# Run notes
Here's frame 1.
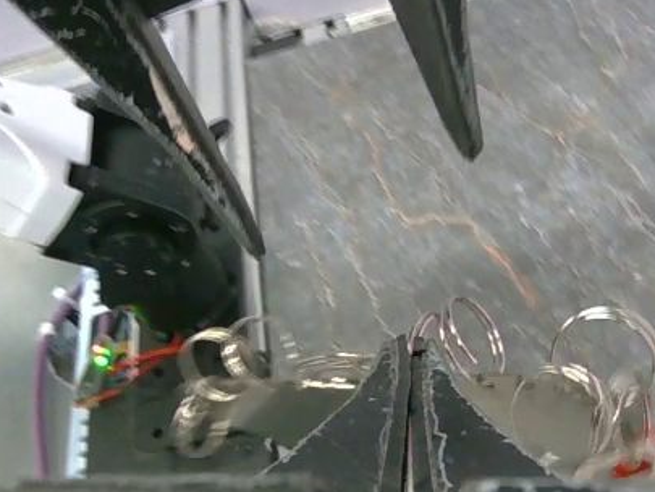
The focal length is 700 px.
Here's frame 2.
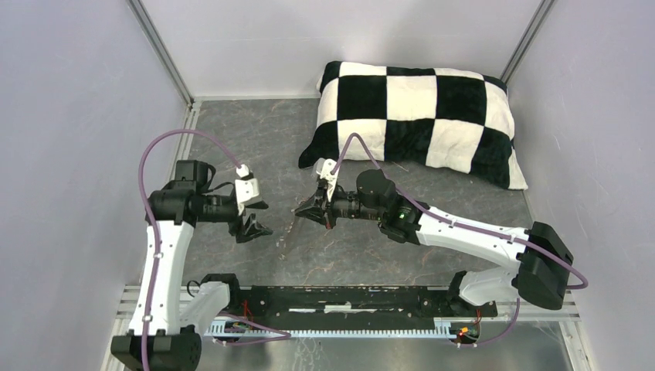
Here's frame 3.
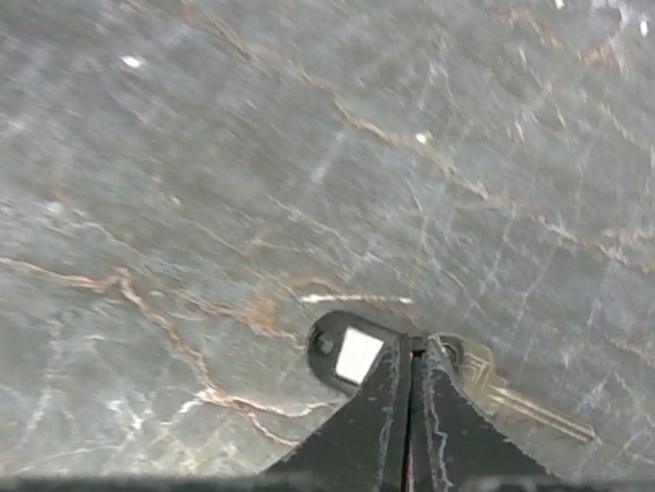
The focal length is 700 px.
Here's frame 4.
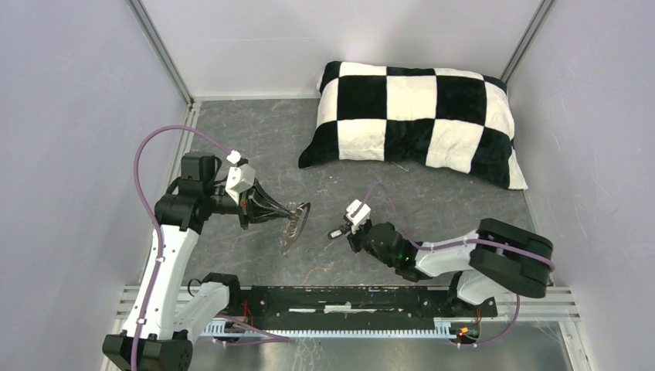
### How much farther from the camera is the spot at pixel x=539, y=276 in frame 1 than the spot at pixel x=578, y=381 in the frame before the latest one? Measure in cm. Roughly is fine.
23

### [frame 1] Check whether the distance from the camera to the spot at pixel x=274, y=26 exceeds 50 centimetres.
Yes.

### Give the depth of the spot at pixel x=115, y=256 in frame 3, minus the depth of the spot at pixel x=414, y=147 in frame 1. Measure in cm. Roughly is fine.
-27

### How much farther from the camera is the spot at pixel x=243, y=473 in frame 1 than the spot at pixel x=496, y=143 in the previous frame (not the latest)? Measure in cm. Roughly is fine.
18

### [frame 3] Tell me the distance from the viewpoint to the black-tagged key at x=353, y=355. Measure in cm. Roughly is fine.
20

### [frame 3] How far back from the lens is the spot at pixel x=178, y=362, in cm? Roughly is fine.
21

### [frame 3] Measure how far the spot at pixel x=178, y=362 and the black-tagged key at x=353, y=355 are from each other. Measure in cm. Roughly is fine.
5

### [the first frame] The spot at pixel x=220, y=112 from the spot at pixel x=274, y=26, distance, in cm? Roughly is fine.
12

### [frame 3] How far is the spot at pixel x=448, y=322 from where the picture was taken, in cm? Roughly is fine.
20

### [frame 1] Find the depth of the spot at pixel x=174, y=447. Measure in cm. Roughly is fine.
42

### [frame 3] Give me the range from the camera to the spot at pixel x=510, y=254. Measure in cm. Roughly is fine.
21

